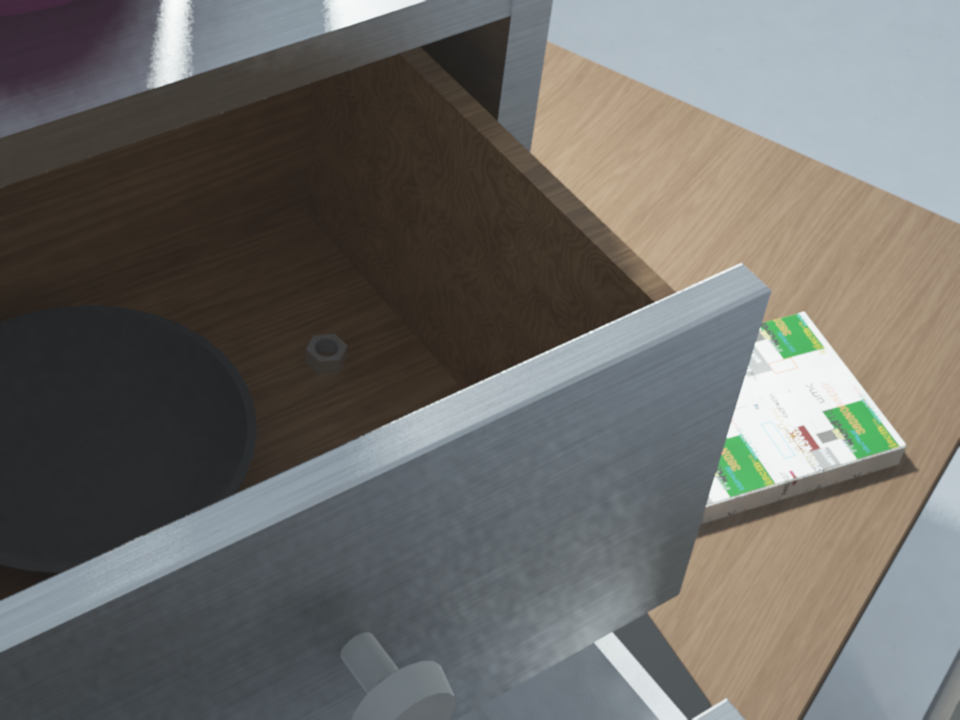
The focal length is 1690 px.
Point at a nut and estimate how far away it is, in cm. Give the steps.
Location: (326, 346)
Edge pixels: (306, 354), (346, 354)
Apparent size = 346 - 306 = 40 px
Actual size ≈ 1.4 cm
Distance from the camera = focal length · actual size / apparent size = 1690 · 1.4 / 40 = 59.1 cm
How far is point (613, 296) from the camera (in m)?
0.493
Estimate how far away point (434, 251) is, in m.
0.576
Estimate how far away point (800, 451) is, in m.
1.229
